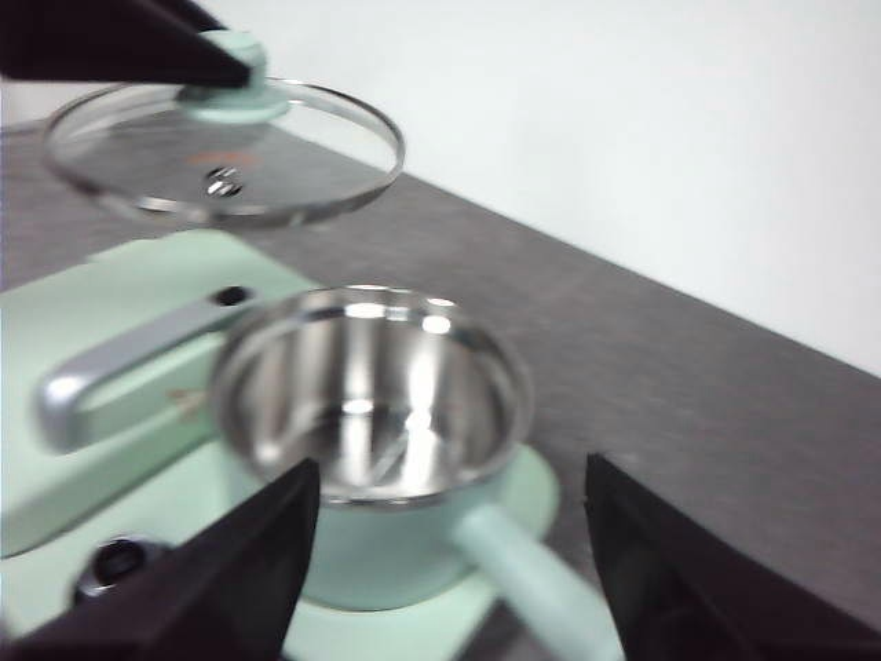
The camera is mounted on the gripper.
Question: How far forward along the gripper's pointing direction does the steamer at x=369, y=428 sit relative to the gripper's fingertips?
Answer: 0.221 metres

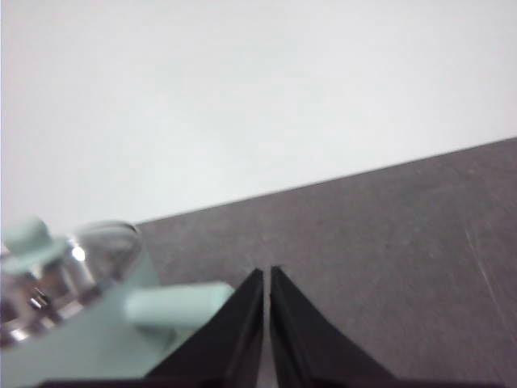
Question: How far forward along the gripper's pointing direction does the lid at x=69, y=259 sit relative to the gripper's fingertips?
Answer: 0.165 metres

